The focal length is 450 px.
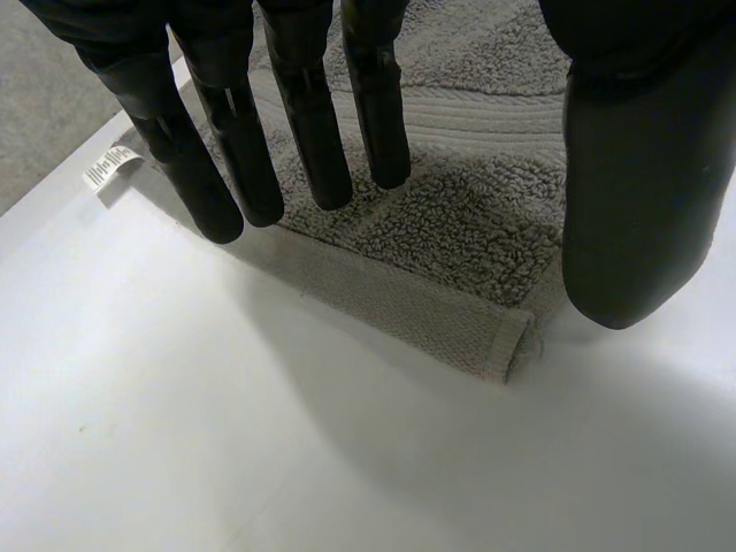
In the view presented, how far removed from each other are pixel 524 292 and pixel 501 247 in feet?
0.058

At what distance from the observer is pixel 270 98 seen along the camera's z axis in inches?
10.49

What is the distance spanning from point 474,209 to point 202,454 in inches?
4.63

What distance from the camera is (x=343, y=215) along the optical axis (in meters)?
0.174

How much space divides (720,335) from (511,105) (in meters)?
0.108

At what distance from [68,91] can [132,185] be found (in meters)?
0.275

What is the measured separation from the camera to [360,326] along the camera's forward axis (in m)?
0.143

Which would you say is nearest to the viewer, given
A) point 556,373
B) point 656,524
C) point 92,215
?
point 656,524

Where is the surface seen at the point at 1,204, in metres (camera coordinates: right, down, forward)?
(-0.410, -0.085, 0.499)

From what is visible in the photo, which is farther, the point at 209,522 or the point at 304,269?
the point at 304,269

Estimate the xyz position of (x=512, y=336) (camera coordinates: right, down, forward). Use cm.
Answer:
(3.6, 1.4, 11.4)

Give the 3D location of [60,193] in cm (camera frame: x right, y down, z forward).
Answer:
(-29.3, -8.2, 42.5)

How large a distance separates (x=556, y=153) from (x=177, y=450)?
0.158m

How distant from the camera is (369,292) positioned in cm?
14.7

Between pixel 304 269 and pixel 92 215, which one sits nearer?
pixel 304 269

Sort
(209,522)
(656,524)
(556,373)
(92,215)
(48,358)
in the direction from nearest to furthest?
(656,524) → (556,373) → (209,522) → (48,358) → (92,215)

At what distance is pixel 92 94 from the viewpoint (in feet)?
1.656

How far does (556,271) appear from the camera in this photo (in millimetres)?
120

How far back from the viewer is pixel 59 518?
16.0cm

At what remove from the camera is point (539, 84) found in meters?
0.166

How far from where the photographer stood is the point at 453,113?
17.9cm

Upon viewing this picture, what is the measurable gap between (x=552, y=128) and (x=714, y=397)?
0.097 m

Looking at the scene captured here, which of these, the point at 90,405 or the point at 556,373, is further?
the point at 90,405
